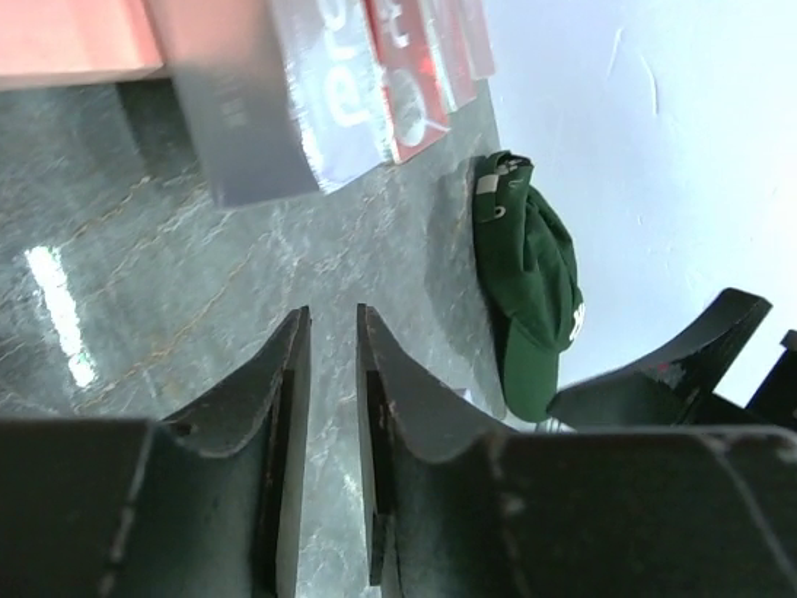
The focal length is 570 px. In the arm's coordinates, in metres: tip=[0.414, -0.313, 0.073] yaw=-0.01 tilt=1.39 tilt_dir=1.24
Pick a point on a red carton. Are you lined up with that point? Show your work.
Red carton: at (397, 25)
Where the gripper would land, going straight down: (163, 342)
Gap right in the picture ≈ 0.027 m
Gap up in the picture ≈ 0.108 m
Picture right, in the arm's axes = (cos(yaw), sin(yaw)) = (cos(-0.01), sin(-0.01)) = (1.000, -0.010)
Picture up, in the arm's axes = (-sin(yaw), cos(yaw)) = (0.010, 1.000)
Move = gap right * picture right + gap up * picture up = 0.027 * (1.000, -0.010) + 0.108 * (0.010, 1.000) = (0.028, 0.108) m
Goal = tip + move = (0.414, -0.313) + (0.028, 0.108) = (0.442, -0.205) m
Distance to move = sqrt(0.028^2 + 0.108^2) = 0.112 m
Lined up (within 0.02 m)? 0.112 >= 0.02, so no
